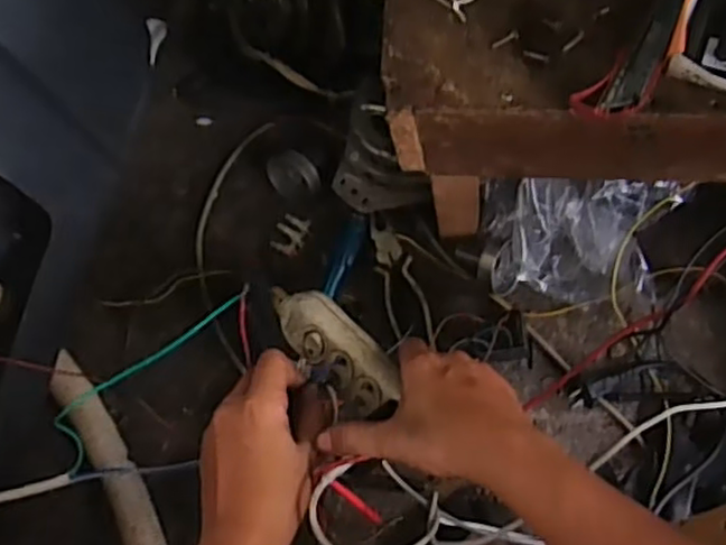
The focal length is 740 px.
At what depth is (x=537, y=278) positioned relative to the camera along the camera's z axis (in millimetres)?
727

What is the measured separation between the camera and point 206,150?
0.86 m

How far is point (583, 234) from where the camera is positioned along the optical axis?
2.323 ft

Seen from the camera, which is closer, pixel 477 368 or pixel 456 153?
pixel 477 368

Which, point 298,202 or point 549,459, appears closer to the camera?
point 549,459

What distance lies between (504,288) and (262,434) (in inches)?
13.99

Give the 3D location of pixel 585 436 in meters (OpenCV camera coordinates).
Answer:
(0.219, 0.159, 0.699)

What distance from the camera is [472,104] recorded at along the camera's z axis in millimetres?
461

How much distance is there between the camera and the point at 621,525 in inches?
13.76

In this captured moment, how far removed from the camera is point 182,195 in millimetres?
852

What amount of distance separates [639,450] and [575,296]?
6.32 inches

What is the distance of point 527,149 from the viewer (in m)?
0.50

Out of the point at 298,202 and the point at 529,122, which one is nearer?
the point at 529,122

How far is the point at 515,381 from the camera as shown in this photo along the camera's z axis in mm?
729

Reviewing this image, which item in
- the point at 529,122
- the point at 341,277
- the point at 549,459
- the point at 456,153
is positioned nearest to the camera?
the point at 549,459

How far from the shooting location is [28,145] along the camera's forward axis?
2.040 ft

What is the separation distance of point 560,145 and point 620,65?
2.86 inches

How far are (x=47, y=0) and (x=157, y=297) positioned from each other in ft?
0.98

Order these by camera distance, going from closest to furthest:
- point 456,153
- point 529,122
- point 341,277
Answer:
point 529,122, point 456,153, point 341,277

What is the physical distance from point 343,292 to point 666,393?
13.35 inches

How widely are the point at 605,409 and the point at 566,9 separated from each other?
1.318ft

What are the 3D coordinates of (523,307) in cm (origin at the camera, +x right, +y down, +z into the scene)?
(16.8, 3.6, 74.6)

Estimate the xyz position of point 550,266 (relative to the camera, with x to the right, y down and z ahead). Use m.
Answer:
(0.192, -0.007, 0.729)
